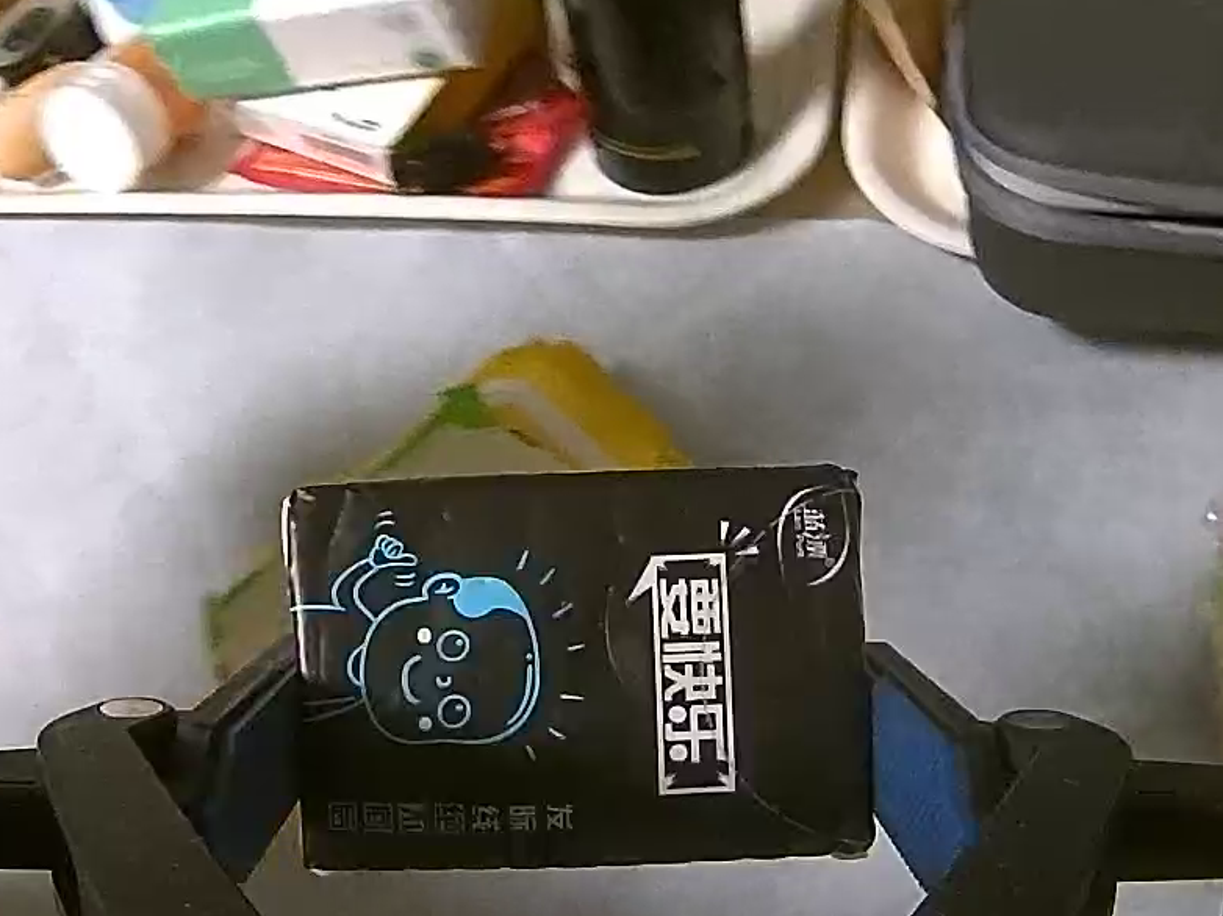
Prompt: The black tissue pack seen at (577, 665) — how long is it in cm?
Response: 6.2 centimeters.

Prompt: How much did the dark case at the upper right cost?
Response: I can't tell its price from the photo.

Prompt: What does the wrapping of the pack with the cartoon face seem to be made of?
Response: It seems to be made of thin, shiny plastic film.

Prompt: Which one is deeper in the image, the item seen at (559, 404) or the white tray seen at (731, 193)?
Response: The white tray.

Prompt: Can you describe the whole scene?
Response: A gripper with blue pads is holding a black pack with a light blue cartoon face and white Chinese characters over a pale grey surface. A yellow and green item lies partly hidden behind the pack. At the top are a cream tray of mixed items, including a green and white box and a dark cylinder, and another tray with a dark case.

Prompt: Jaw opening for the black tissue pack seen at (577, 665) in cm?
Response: 4.4 centimeters.

